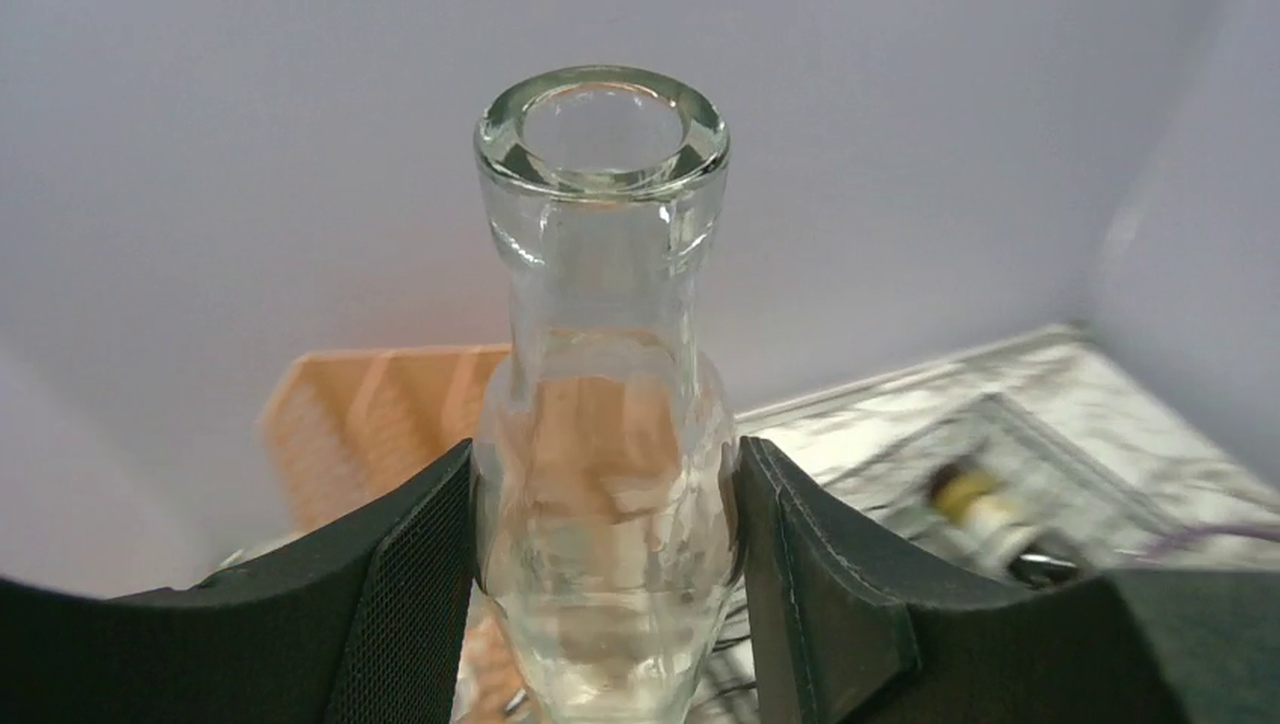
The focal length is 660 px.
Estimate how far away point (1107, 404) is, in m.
0.80
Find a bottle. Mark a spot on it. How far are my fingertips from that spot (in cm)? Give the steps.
Where the fingertips would meet: at (614, 452), depth ≈ 14.9 cm
Bottle: at (1028, 554), depth ≈ 58.8 cm
Forward = object depth - fingertip depth = 58.8 - 14.9 = 43.9 cm
Right of the fingertips ≈ 35.4 cm
Down from the fingertips ≈ 14.9 cm
Distance = √(forward² + right² + down²) = √(43.9² + 35.4² + 14.9²) = 58.3 cm
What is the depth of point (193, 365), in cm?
61.0
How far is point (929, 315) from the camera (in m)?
0.84
